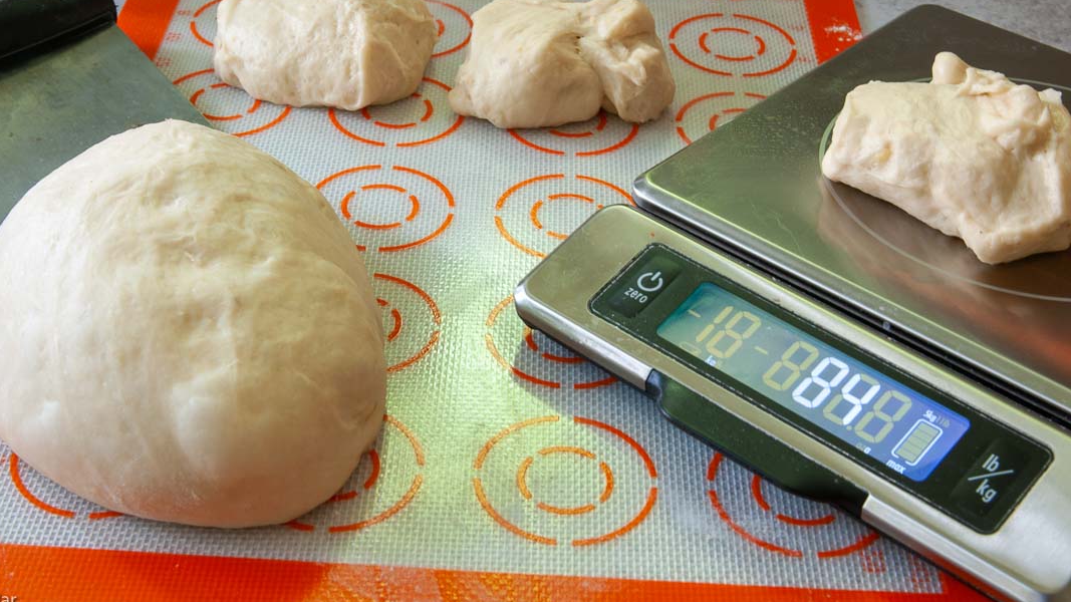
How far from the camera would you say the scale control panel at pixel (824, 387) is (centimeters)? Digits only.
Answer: 41.3
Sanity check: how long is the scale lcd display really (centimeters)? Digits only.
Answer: 7.9
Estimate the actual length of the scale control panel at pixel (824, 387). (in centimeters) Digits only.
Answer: 11.8
